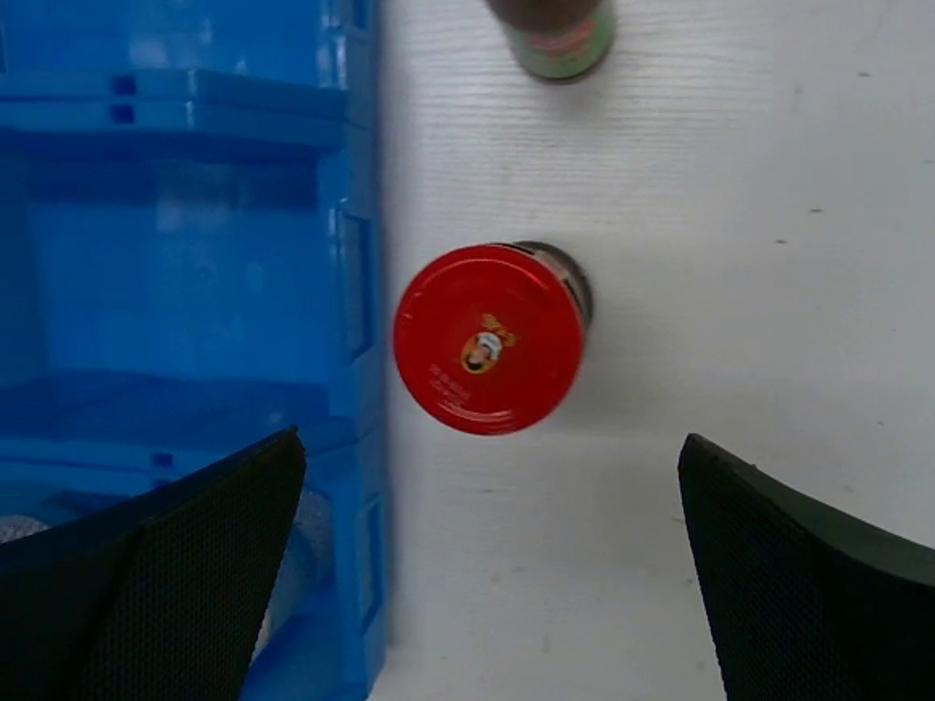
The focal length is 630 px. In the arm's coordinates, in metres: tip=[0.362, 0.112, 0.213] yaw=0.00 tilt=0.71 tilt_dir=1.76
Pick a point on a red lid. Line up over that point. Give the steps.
Red lid: pixel (489, 331)
Spot straight below the gripper: (529, 385)
Error right in the image ≈ -0.014 m
Error up in the image ≈ 0.018 m
Image right, in the arm's axes = (cos(yaw), sin(yaw)) = (cos(0.00), sin(0.00)) = (1.000, 0.000)
Image up, in the arm's axes = (-sin(yaw), cos(yaw)) = (0.000, 1.000)
Move = error right * image right + error up * image up = -0.014 * (1.000, 0.000) + 0.018 * (0.000, 1.000) = (-0.014, 0.018) m
Target = tip + move = (0.362, 0.112) + (-0.014, 0.018) = (0.348, 0.130) m
Distance to move = sqrt((-0.014)^2 + 0.018^2) = 0.023 m
Lined up before moving (within 0.02 m)? 0.023 >= 0.02, so no
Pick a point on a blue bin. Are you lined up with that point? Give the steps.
Blue bin: pixel (191, 311)
Spot straight below the gripper: (529, 385)
Error right in the image ≈ -0.222 m
Error up in the image ≈ 0.007 m
Image right, in the arm's axes = (cos(yaw), sin(yaw)) = (cos(0.00), sin(0.00)) = (1.000, 0.000)
Image up, in the arm's axes = (-sin(yaw), cos(yaw)) = (0.000, 1.000)
Move = error right * image right + error up * image up = -0.222 * (1.000, 0.000) + 0.007 * (0.000, 1.000) = (-0.222, 0.007) m
Target = tip + move = (0.362, 0.112) + (-0.222, 0.007) = (0.140, 0.119) m
Distance to move = sqrt((-0.222)^2 + 0.007^2) = 0.222 m
Lined up (within 0.02 m)? 0.222 >= 0.02, so no
